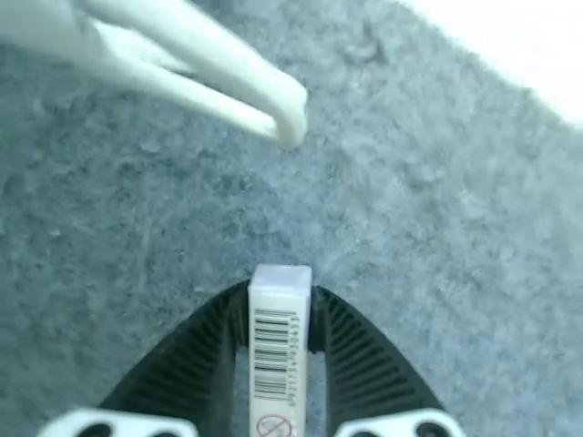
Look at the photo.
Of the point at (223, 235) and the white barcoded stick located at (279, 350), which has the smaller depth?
the white barcoded stick located at (279, 350)
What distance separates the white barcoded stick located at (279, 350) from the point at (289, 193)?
~6.1 centimeters
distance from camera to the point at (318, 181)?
~15.7 centimeters
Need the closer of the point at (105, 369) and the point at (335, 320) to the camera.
the point at (335, 320)
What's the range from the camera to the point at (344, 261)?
~16.0 centimeters
